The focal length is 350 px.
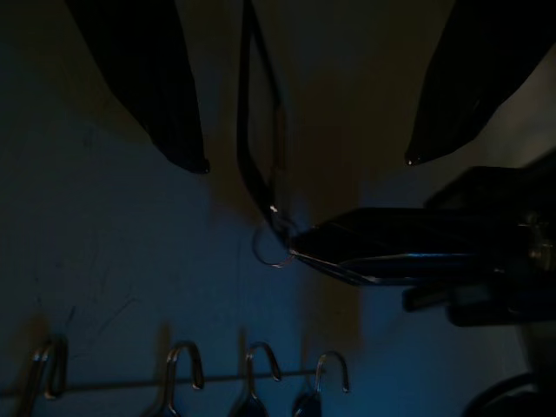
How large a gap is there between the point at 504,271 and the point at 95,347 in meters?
0.134

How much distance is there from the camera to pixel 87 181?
12.4cm

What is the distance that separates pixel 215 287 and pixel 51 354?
0.065m

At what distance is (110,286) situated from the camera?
0.409 ft

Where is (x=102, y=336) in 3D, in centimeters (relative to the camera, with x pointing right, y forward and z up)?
(-6.0, 11.8, -4.2)

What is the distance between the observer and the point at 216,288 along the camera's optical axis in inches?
6.11

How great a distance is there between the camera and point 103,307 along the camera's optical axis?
120 millimetres

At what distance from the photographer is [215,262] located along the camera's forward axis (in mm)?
157

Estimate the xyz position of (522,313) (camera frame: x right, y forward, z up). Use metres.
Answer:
(0.074, 0.104, -0.030)

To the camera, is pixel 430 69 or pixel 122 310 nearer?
pixel 430 69

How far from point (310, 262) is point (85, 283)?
7.8 centimetres

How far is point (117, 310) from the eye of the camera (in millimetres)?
123

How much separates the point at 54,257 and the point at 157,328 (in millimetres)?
45

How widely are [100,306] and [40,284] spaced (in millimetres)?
20

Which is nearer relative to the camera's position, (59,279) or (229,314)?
(59,279)

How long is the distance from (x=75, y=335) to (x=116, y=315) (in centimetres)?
1.4

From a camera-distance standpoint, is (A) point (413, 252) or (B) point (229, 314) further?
(B) point (229, 314)

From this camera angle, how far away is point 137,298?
0.131 m

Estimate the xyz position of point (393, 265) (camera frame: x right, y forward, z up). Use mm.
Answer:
(35, 106, -15)

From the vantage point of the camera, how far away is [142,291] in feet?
0.434

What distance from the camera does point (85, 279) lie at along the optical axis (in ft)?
0.391
